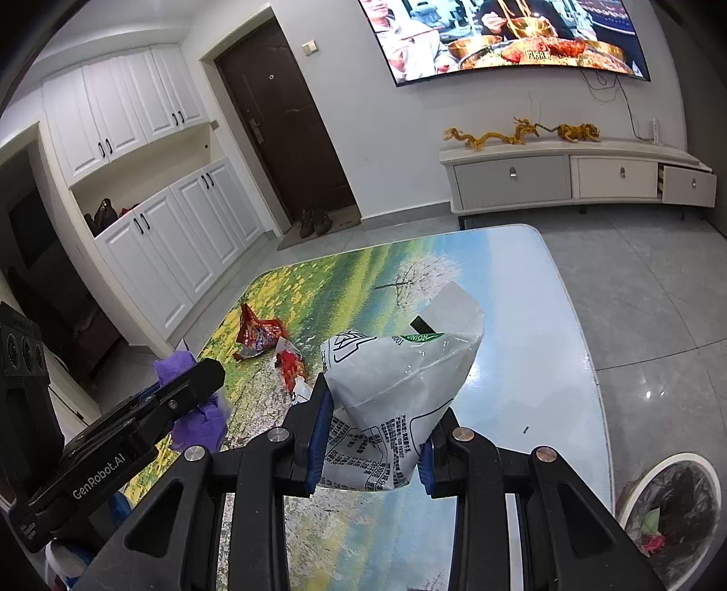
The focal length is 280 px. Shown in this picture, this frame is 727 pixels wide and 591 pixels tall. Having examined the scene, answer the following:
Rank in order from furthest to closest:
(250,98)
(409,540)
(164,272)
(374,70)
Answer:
(250,98), (164,272), (374,70), (409,540)

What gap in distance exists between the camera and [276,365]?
0.347 meters

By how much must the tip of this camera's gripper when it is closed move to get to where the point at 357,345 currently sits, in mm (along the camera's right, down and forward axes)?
(-5, -24, -34)

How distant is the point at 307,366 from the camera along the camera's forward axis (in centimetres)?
33.1

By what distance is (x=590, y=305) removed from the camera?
2.431ft

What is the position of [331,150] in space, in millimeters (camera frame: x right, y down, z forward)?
(-314, -1306, 2022)

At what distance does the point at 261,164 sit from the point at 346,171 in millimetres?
1182

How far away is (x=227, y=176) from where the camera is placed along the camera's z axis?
2.033 metres

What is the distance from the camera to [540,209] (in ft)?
4.236

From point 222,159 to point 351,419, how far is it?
103.58 inches

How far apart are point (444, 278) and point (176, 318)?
6.132 feet

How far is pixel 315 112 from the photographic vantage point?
181.6cm

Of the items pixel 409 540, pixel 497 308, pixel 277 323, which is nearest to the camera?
pixel 409 540

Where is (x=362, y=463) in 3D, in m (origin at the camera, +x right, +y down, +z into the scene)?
(-0.003, 0.059, 0.096)

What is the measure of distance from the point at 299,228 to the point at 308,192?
340 mm

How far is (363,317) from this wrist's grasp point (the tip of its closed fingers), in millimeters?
236

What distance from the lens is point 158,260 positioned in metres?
1.449

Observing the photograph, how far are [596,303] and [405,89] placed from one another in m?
1.335

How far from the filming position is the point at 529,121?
1.030 metres

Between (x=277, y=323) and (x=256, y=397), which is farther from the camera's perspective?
(x=277, y=323)

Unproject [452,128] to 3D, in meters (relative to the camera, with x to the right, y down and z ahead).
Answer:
(0.402, -0.873, 1.109)

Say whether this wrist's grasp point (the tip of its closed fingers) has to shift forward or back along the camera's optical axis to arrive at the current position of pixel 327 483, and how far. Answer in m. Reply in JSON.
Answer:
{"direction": "back", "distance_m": 0.027}

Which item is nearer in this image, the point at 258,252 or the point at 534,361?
the point at 534,361

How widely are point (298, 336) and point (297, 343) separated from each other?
1.7 cm

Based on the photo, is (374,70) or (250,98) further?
(250,98)

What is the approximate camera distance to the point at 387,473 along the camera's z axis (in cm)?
8.9

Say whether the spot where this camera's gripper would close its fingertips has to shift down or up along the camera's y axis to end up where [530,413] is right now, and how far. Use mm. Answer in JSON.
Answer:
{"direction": "down", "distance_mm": 49}
